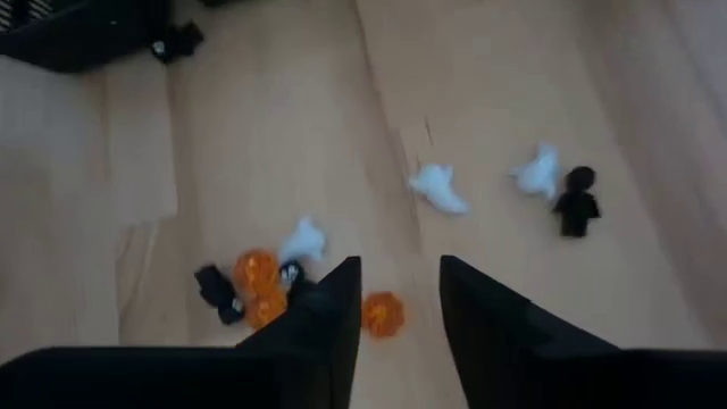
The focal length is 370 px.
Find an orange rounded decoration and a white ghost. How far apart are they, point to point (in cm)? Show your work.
Orange rounded decoration: at (382, 310), depth ≈ 18.8 cm
White ghost: at (429, 183), depth ≈ 19.4 cm
Difference in the image plane ≈ 7.0 cm
Depth difference = 19.4 - 18.8 = 0.6 cm
Distance = sqrt(difference in the image plane^2 + depth difference^2) = sqrt(7.0^2 + 0.6^2) = 7.0 cm
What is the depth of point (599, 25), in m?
0.21
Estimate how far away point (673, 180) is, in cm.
18.4
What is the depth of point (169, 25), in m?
0.26
